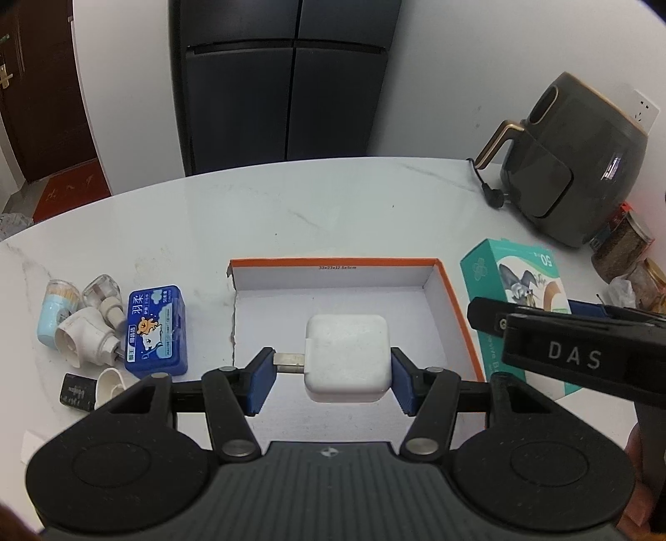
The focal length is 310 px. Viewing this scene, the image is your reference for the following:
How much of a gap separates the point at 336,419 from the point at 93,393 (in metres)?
0.23

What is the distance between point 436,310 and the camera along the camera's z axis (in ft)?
1.09

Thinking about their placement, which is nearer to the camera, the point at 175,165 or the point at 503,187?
the point at 503,187

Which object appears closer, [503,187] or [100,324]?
[100,324]

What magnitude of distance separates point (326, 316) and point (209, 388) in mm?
69

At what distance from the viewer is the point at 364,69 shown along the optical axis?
101.7 cm

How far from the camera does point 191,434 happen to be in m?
0.23

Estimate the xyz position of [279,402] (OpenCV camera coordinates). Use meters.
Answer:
(-0.047, 0.103, 0.263)

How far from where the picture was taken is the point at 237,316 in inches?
12.09

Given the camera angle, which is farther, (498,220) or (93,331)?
(498,220)

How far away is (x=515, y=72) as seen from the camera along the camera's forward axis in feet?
1.97

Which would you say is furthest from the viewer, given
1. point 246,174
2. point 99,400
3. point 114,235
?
point 246,174

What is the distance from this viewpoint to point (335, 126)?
47.78 inches

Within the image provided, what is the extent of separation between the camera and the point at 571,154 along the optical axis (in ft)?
1.19

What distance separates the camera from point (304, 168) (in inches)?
18.94

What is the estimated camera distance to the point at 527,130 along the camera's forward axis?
0.42 metres

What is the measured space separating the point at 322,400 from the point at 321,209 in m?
0.33

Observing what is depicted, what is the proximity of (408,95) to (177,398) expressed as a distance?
130.1 centimetres

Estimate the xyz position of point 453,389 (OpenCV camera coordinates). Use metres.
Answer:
(0.038, 0.032, 0.088)

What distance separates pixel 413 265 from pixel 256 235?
19.4cm

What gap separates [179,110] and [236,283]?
981 mm

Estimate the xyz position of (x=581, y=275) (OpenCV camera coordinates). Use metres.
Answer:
(0.462, -0.021, 0.445)

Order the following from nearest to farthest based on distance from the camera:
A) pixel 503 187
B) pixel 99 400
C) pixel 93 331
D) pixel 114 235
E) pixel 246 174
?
pixel 99 400, pixel 93 331, pixel 114 235, pixel 246 174, pixel 503 187
